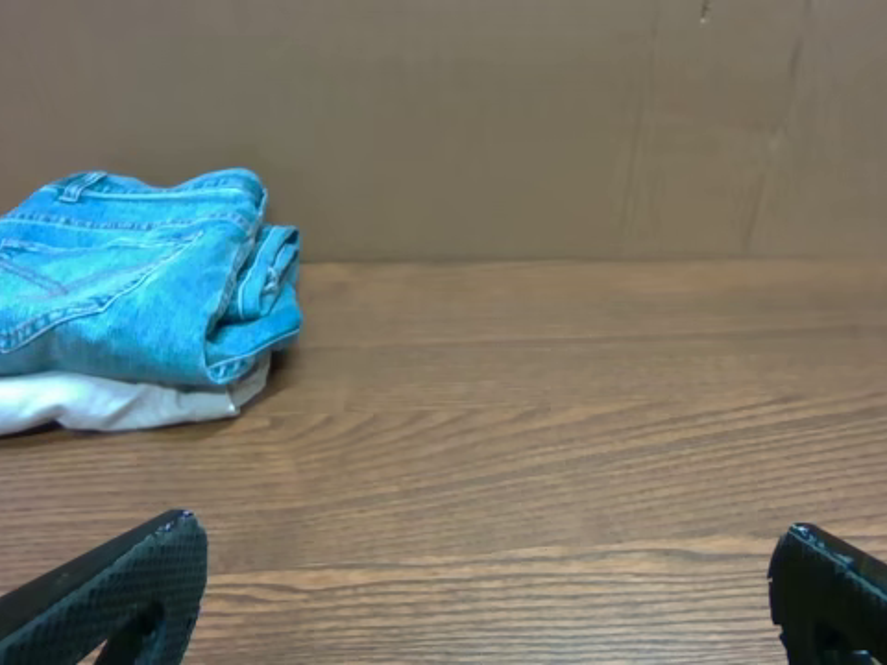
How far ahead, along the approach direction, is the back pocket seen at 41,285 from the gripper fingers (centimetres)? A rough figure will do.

29 cm.

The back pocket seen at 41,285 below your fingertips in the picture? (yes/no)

No.

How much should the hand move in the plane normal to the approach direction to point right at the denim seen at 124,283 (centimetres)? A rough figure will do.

Left: 23 cm; down: 6 cm.

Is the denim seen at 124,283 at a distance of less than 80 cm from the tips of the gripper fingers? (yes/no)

Yes.

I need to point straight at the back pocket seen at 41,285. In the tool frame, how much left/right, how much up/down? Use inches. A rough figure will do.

Left: 12 in; down: 3 in.

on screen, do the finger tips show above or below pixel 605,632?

Above.

